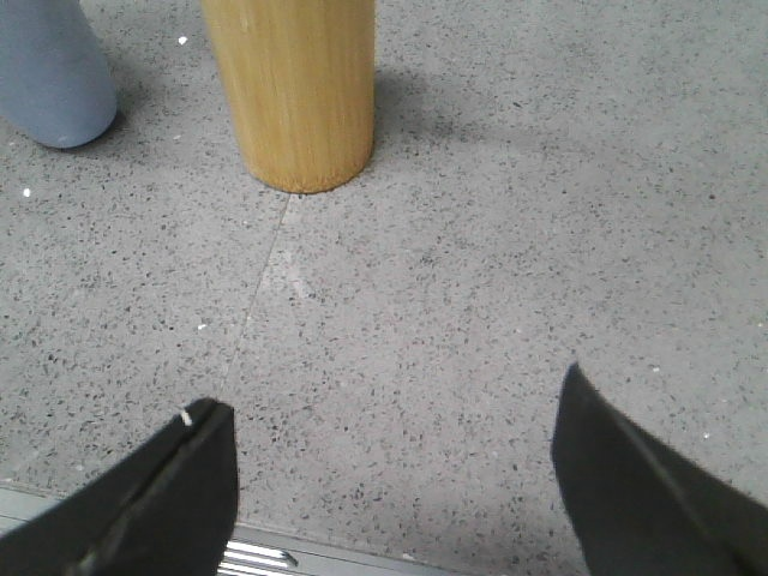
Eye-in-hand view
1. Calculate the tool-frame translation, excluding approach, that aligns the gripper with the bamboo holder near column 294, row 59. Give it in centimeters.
You'd move 4 cm left and 7 cm up.
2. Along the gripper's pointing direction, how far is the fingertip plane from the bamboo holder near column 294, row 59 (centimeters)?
Around 18 cm forward.
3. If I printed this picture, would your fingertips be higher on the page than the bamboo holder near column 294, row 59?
No.
